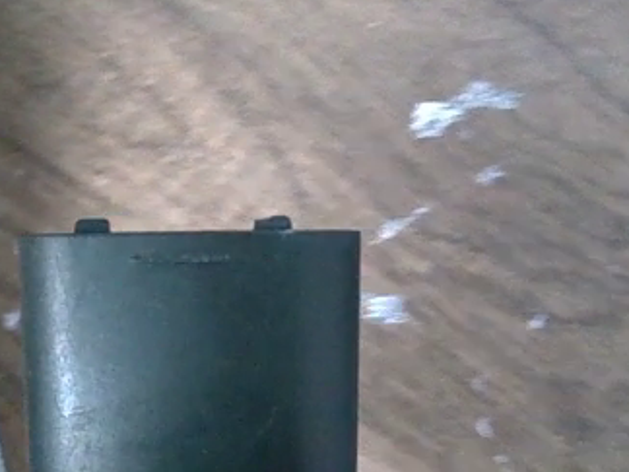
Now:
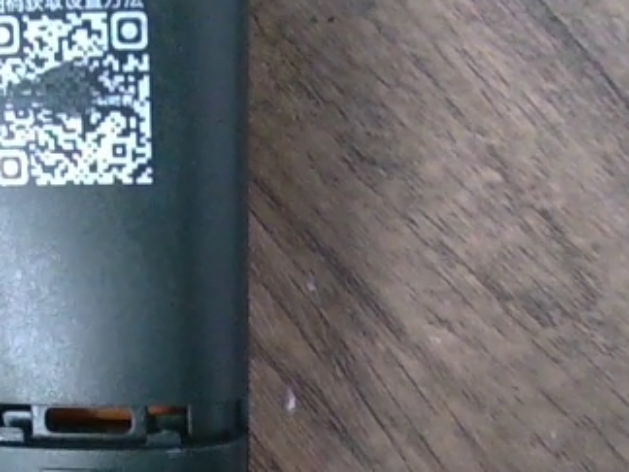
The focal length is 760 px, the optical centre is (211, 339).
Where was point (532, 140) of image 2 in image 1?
[130, 48]
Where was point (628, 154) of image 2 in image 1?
[187, 40]
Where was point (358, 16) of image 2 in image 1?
[13, 2]
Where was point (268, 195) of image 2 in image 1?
out of view
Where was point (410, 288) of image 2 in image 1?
[76, 156]
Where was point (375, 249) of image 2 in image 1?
[51, 139]
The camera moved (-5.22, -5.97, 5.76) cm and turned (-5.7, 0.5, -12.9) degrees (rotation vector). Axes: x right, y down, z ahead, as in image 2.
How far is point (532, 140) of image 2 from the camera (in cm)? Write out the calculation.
In image 1: (130, 48)
Lens distortion: small
With the camera's turn undone = (130, 48) rotated by (5.7, -0.5, 12.9) degrees = (198, -54)
Shift in x = 198 - 532 = -334 px
Pixels from centre = 198 - 211 = -13 px
Depth = (focal length · move right - pixels from centre · move ahead) / shift = (760 · (-5.22) - (-13) · 5.76) / (-334) = (-3967.2 - (-74.88)) / (-334) = -3892.32 / (-334) = 11.7 cm
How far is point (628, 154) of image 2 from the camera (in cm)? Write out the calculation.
In image 1: (187, 40)
Lens distortion: small
With the camera's turn undone = (187, 40) rotated by (5.7, -0.5, 12.9) degrees = (258, -49)
Shift in x = 258 - 628 = -370 px
Pixels from centre = 258 - 211 = 47 px
Depth = (focal length · move right - pixels from centre · move ahead) / shift = (760 · (-5.22) - 47 · 5.76) / (-370) = (-3967.2 - 270.72) / (-370) = -4237.92 / (-370) = 11.5 cm
